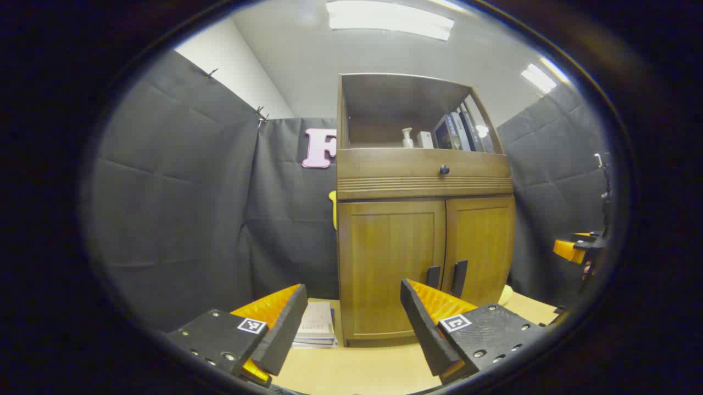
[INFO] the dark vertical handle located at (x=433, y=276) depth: 15.3 inches.
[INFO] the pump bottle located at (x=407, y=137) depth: 24.5 inches.
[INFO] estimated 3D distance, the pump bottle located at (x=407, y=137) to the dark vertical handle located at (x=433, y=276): 22.0 inches.
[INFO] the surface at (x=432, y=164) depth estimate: 17.1 inches.
